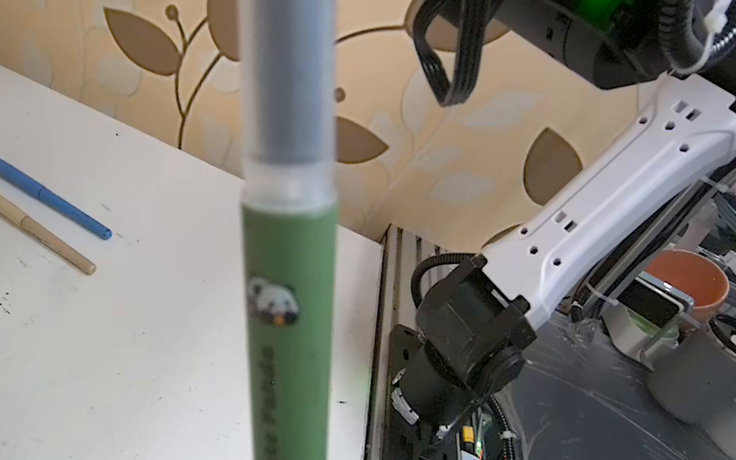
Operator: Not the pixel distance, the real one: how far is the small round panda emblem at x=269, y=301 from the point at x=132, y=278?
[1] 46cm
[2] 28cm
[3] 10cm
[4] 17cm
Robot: [1] 46cm
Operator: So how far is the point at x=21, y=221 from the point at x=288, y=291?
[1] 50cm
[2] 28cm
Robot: [1] 50cm
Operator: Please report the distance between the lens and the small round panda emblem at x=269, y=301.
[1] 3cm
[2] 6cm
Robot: [2] 6cm
